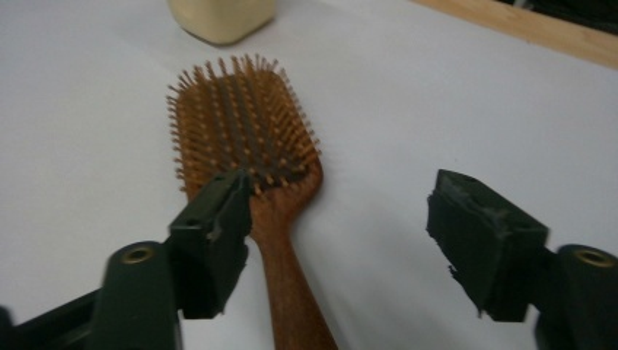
From the lens, the spot at pixel (556, 150) is about 0.212 m away.
In this photo, of the spot at pixel (609, 191) and the spot at pixel (101, 45), the one closer to the camera is the spot at pixel (609, 191).
Straight-line distance, the spot at pixel (556, 150) to the spot at pixel (454, 35): 0.145 m.
The distance from the spot at pixel (225, 104) to the spot at pixel (395, 86) is 0.135 m.
The camera is separated from the spot at pixel (454, 35) by 0.296 m.
Looking at the spot at pixel (267, 304) and the spot at pixel (395, 86), the one further back is the spot at pixel (395, 86).
